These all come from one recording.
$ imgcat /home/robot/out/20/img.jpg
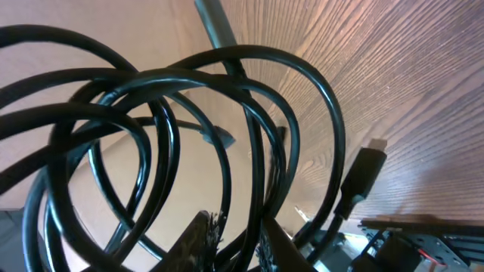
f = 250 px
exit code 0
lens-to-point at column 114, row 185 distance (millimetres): 1015
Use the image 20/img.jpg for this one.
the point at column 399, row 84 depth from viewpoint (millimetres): 294
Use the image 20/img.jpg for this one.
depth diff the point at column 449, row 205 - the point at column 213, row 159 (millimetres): -713
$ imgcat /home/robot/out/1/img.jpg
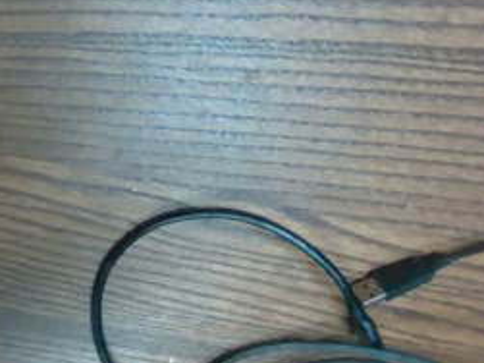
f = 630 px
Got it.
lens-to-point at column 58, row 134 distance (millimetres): 279
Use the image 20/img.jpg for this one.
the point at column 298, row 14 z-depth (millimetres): 340
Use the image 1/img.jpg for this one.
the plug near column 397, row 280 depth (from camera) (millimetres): 325
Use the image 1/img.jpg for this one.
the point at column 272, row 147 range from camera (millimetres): 307
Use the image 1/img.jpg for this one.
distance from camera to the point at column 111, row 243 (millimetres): 291
